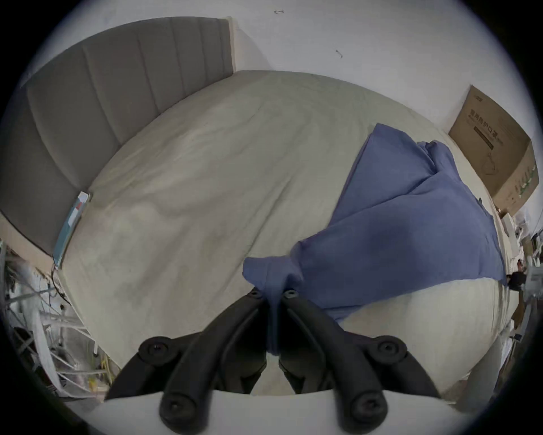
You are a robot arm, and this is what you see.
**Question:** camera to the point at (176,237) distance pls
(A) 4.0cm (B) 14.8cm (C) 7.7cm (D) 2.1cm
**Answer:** B

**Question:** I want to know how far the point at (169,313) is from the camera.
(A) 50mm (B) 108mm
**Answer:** B

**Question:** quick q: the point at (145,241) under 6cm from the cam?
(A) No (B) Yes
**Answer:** A

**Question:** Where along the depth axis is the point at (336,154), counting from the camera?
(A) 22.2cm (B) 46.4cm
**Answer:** A

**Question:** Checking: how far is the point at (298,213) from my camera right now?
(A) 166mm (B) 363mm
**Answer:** A

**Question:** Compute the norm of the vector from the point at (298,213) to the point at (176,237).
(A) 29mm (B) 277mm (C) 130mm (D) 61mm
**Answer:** C

